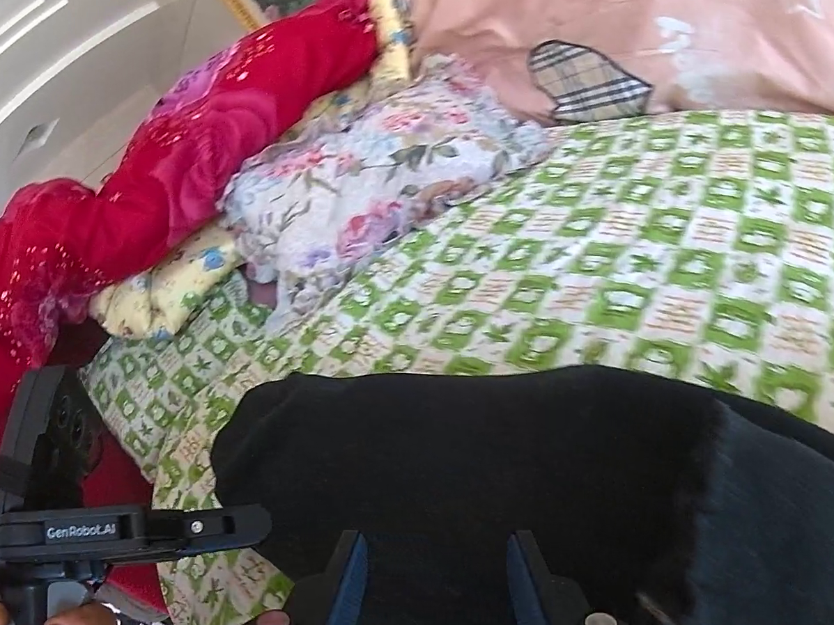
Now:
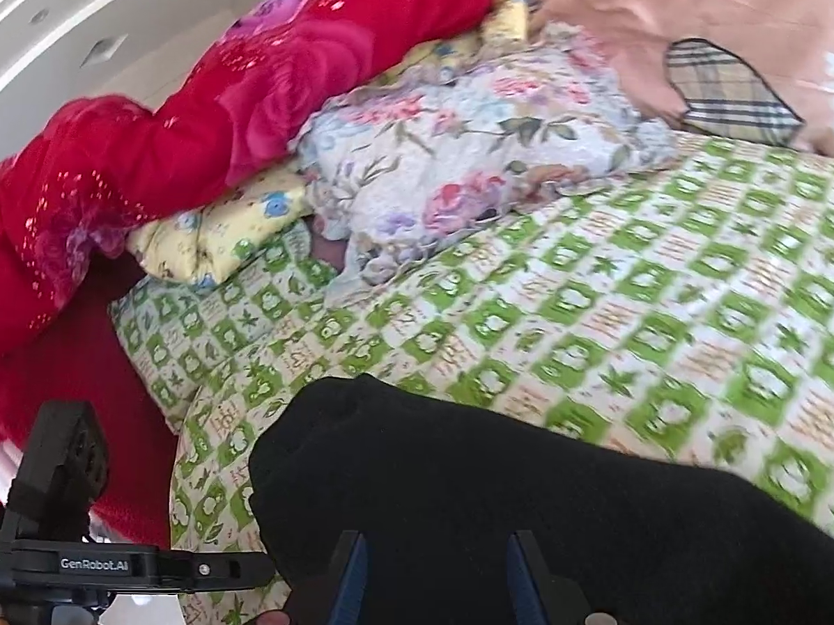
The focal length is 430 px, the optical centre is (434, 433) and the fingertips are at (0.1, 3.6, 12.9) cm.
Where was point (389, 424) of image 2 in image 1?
[316, 399]
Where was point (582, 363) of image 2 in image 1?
[469, 328]
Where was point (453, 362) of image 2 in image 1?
[368, 355]
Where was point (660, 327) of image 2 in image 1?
[531, 285]
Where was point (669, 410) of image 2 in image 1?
[540, 342]
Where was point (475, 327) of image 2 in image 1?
[384, 324]
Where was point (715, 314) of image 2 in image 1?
[576, 263]
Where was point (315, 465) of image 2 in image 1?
[259, 441]
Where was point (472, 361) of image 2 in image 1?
[384, 351]
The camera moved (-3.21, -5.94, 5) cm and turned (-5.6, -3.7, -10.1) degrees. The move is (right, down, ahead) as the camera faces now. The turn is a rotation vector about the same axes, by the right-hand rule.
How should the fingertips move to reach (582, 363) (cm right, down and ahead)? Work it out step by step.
In image 1: (469, 328)
Lens distortion: small
Corrected for the turn = (469, 328) rotated by (5.6, 3.7, 10.1) degrees = (521, 292)
Shift in y = 292 - 363 = -71 px
Pixels from centre = 292 - 433 = -141 px
Depth = (focal length * move down - pixels from centre * move ahead) / shift = (430 * (-5.94) - (-141) * 5) / (-71) = (-2554.2 - (-705)) / (-71) = -1849.2 / (-71) = 26.0 cm
Right of the camera ~ 9.4 cm
Down from the camera ~ -4.4 cm
From the fingertips = (right, down, depth) - fingertips = (9.4, -4.4, 26.0) - (0.1, 3.6, 12.9) = (9.3, -8.0, 13.1) cm
If I closed now, would that point be between the fingertips? no
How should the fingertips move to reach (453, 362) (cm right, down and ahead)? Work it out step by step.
In image 1: (368, 355)
Lens distortion: small
Corrected for the turn = (368, 355) rotated by (5.6, 3.7, 10.1) degrees = (413, 303)
Shift in y = 303 - 362 = -59 px
Pixels from centre = 303 - 433 = -130 px
Depth = (focal length * move down - pixels from centre * move ahead) / shift = (430 * (-5.94) - (-130) * 5) / (-59) = (-2554.2 - (-650)) / (-59) = -1904.2 / (-59) = 32.3 cm
Right of the camera = (x - centre x) * depth / focal length = (453 - 434) * 32.3 / 430 = 1.4 cm
Down from the camera = (y - centre y) * depth / focal length = (362 - 433) * 32.3 / 430 = -5.3 cm
From the fingertips = (right, down, depth) - fingertips = (1.4, -5.3, 32.3) - (0.1, 3.6, 12.9) = (1.3, -8.9, 19.4) cm
If I closed now, would that point be between the fingertips? no
